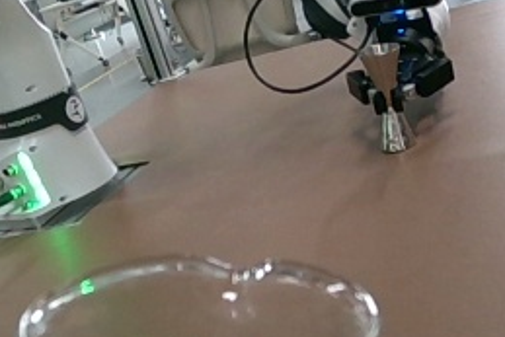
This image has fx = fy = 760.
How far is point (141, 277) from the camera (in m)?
0.14
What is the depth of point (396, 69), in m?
0.85
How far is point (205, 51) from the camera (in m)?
2.67
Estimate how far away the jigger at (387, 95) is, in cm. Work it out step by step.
Actual span ≈ 12.5 cm
Edge pixels: (378, 42), (397, 152)
Apparent span = √((397 - 378)² + (152 - 42)²) = 112 px
Distance = focal length × actual span / apparent span = 760 × 12.5 / 112 = 84.8 cm
